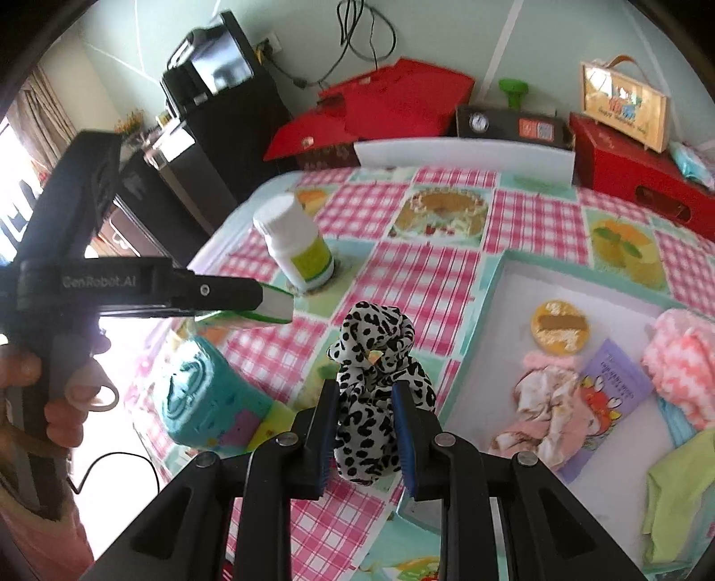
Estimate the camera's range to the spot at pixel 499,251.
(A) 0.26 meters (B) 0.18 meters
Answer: A
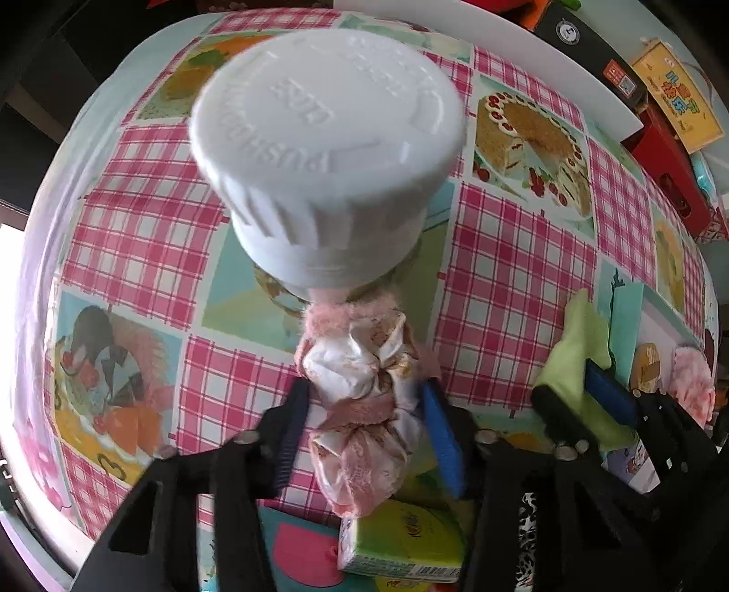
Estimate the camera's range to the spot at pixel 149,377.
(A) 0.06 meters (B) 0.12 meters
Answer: B
